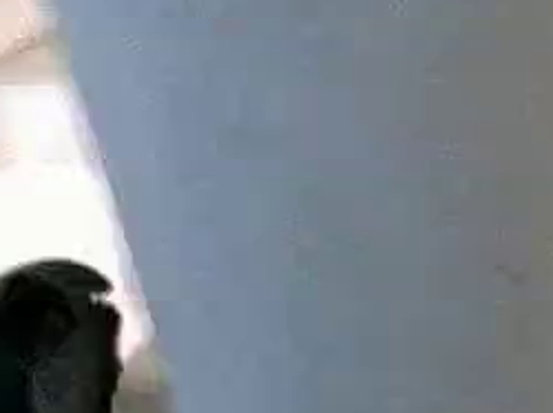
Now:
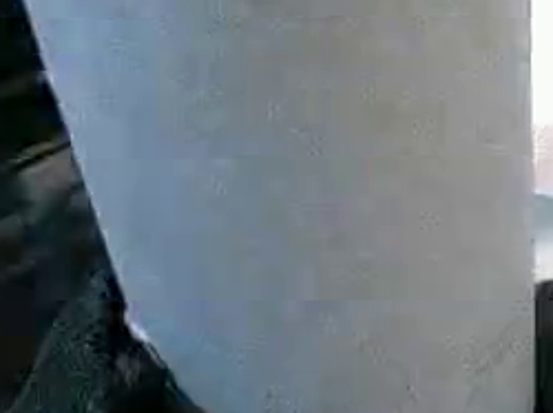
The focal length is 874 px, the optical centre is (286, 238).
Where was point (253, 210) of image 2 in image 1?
out of view
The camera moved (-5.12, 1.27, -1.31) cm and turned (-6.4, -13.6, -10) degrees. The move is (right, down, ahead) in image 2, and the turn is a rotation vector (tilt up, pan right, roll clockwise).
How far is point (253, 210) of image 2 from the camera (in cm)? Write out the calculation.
Same point in image 1: out of view, so can't triangulate
Estimated depth: about 6.6 cm
